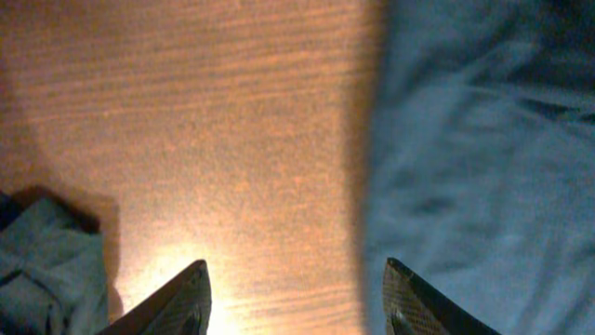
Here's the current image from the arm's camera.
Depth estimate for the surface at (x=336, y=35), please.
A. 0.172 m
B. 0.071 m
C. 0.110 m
A. 0.172 m
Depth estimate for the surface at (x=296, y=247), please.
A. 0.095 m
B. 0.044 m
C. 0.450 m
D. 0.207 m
D. 0.207 m
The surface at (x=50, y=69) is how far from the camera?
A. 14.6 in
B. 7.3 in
B. 7.3 in
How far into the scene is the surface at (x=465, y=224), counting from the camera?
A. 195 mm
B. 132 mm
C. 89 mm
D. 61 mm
A. 195 mm
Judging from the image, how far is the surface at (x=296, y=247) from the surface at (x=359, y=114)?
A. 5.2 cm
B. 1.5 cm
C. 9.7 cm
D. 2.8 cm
C. 9.7 cm
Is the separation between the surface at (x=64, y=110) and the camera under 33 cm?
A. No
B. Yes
B. Yes
